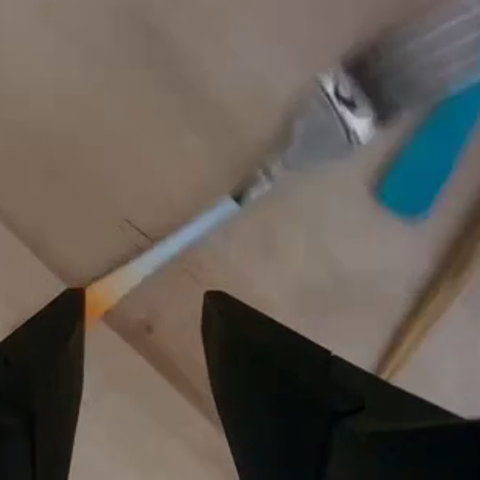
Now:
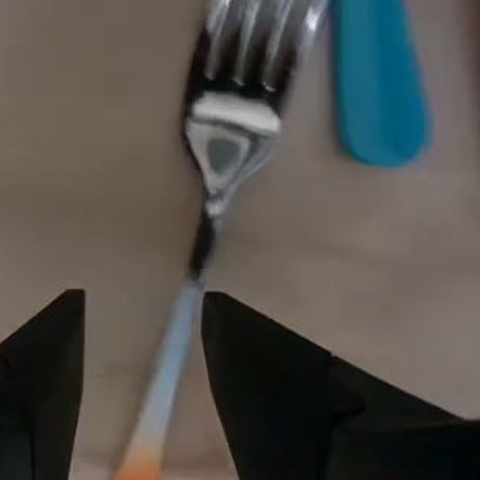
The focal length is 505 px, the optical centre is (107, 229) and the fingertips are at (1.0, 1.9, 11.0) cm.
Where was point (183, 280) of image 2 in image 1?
[219, 200]
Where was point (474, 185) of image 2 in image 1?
[421, 267]
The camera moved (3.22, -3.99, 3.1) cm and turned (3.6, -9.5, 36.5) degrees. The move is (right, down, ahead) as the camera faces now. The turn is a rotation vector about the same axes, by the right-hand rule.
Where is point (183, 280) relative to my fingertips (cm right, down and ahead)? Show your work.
Same point in image 1: (219, 200)
Lens distortion: small
Corrected for the turn = (219, 200) rotated by (-3.6, 9.5, -36.5) degrees = (273, 139)
Shift in y = 139 − 280 = -141 px
Pixels from centre = 139 − 229 = -90 px
Depth = (focal length × move down − pixels from centre × move ahead) ÷ shift = (505 × (-3.99) − (-90) × 3.1) ÷ (-141) = (-2014.95 − (-279)) ÷ (-141) = -1735.95 ÷ (-141) = 12.3 cm
Right of the camera = (x − centre x) × depth ÷ focal length = (183 − 107) × 12.3 ÷ 505 = 1.9 cm
Down from the camera = (y − centre y) × depth ÷ focal length = (280 − 229) × 12.3 ÷ 505 = 1.2 cm
Offset = (right, down, depth) − fingertips = (1.9, 1.2, 12.3) − (1.0, 1.9, 11.0) = (0.9, -0.7, 1.3) cm
Would the fingertips close on that exact spot? maybe
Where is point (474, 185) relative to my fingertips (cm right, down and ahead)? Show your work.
Same point in image 1: (421, 267)
Lens distortion: small
Corrected for the turn = (421, 267) rotated by (-3.6, 9.5, -36.5) degrees = (508, 58)
Shift in y = 58 − 185 = -127 px
Pixels from centre = 58 − 229 = -171 px
Depth = (focal length × move down − pixels from centre × move ahead) ÷ shift = (505 × (-3.99) − (-171) × 3.1) ÷ (-127) = (-2014.95 − (-530.1)) ÷ (-127) = -1484.85 ÷ (-127) = 11.7 cm
Right of the camera = (x − centre x) × depth ÷ focal length = (474 − 107) × 11.7 ÷ 505 = 8.5 cm
Down from the camera = (y − centre y) × depth ÷ focal length = (185 − 229) × 11.7 ÷ 505 = -1.0 cm
Offset = (right, down, depth) − fingertips = (8.5, -1.0, 11.7) − (1.0, 1.9, 11.0) = (7.5, -2.9, 0.7) cm
Would the fingertips close on that exact spot? no
